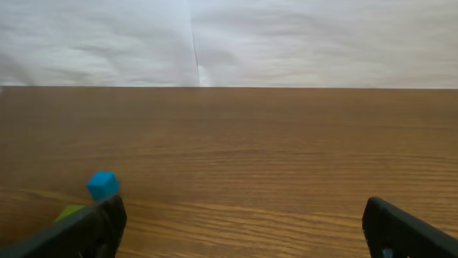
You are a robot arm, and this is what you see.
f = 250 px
(1) Determine the left-right offset of the blue cube seen at column 102, row 185 from the fingertips. Answer in cm. Roughly is fine.
Solution: Left 19cm.
(2) how far do I still have to push forward to be even with the blue cube seen at column 102, row 185
Answer in cm. Roughly is fine.
Solution: 18cm.
